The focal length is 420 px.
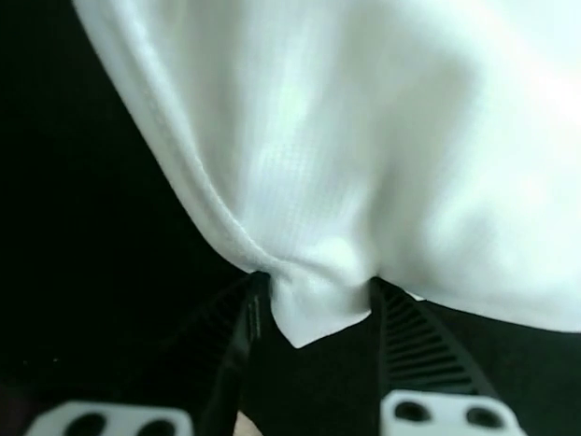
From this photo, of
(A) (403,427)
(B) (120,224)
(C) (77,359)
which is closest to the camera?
(A) (403,427)

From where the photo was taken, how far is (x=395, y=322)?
12.4 cm

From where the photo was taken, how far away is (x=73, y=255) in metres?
0.12

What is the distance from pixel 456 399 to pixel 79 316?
0.358 feet

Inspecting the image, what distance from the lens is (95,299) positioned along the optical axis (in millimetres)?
127

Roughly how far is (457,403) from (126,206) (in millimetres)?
89

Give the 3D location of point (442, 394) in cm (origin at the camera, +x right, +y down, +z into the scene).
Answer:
(3.4, 4.0, 9.7)

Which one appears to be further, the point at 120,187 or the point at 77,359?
the point at 77,359

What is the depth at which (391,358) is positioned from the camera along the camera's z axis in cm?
11.1

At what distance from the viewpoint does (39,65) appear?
0.09 m

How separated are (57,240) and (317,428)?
11.3 cm

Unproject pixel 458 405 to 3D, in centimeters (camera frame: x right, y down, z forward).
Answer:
(3.6, 4.1, 9.3)

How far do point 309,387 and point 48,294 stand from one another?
0.293ft

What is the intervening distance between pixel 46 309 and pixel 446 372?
0.384 ft

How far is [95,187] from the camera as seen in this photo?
0.10m

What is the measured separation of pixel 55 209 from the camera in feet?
0.35

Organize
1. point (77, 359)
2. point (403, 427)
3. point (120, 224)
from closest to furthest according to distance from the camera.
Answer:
point (403, 427), point (120, 224), point (77, 359)

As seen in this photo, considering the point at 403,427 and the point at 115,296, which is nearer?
the point at 403,427

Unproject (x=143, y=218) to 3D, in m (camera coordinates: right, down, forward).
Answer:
(-0.038, 0.000, 0.109)

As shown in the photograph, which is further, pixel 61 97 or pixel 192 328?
pixel 192 328

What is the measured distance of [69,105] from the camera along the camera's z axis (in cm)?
9.2

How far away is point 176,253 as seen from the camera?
11.6 centimetres
